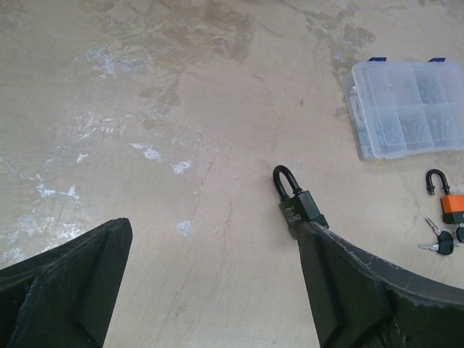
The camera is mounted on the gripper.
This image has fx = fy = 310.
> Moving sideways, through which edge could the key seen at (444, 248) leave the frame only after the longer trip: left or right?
left
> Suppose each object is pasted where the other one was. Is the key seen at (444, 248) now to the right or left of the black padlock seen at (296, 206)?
left
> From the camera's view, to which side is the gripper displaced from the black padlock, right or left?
left
